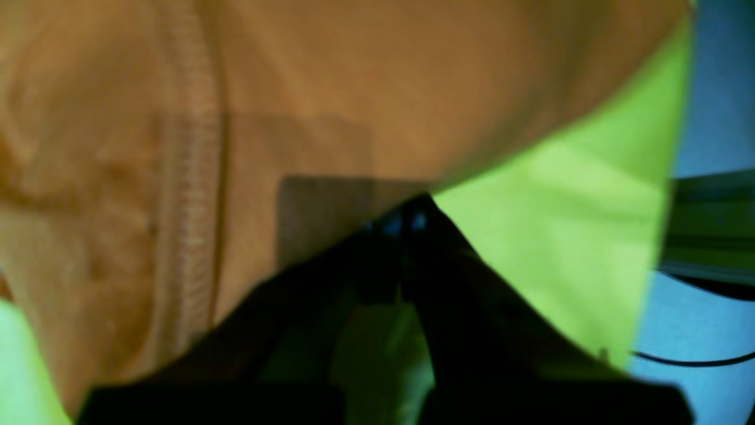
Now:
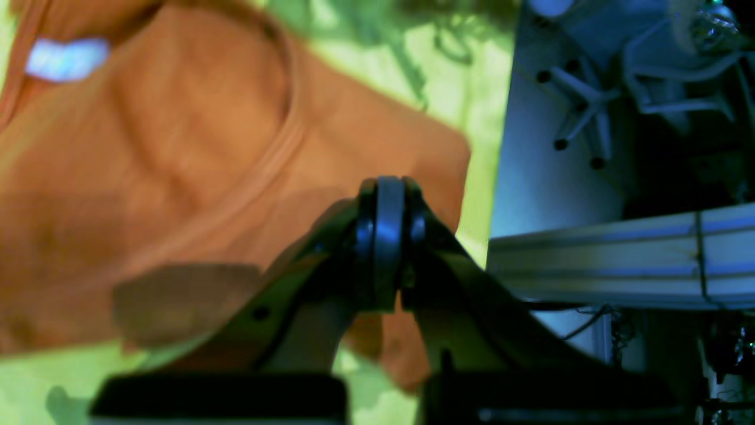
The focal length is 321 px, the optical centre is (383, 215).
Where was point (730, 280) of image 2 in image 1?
out of view
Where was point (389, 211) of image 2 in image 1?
moved
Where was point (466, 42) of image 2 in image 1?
out of view
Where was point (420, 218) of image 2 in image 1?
on the gripper
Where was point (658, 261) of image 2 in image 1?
out of view
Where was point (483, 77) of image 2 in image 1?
out of view
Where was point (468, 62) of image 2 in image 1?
out of view
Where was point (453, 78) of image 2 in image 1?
out of view
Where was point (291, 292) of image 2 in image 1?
on the gripper
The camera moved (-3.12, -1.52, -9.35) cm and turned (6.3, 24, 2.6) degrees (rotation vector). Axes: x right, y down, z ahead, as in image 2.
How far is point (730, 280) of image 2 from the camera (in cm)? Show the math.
Match in image 1: out of view, so can't triangulate
Depth by eye ≈ 20.8 cm
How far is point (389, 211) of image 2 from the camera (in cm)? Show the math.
Match in image 1: it moved, so can't triangulate
Depth by eye ≈ 9.9 cm
